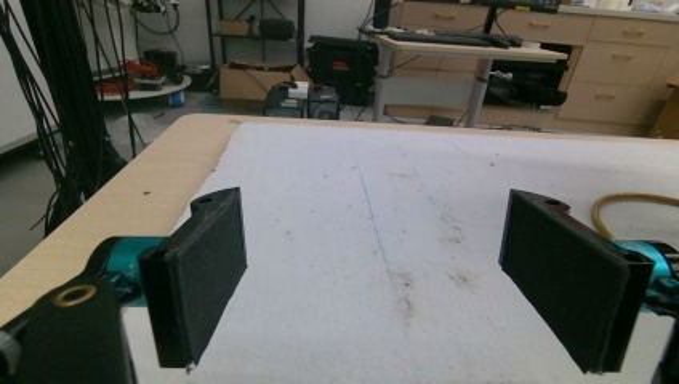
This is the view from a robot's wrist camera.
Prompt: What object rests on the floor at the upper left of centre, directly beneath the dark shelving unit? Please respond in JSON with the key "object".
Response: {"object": "cardboard box"}

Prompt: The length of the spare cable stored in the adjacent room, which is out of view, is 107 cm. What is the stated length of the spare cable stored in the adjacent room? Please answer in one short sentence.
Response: The stated length of the spare cable is 107 cm.

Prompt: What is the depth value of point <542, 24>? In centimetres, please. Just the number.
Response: 243.2

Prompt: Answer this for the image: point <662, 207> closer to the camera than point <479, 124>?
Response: yes

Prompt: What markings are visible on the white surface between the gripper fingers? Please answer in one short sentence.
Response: The white surface bears a thin blue line along with dark smudges and small specks.

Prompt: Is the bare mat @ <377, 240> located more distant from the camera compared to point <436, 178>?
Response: no

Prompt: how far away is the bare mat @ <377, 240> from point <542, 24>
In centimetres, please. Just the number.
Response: 287.3

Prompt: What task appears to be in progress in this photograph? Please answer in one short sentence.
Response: No definite task is evident, as the open gripper is positioned over a work surface without holding anything.

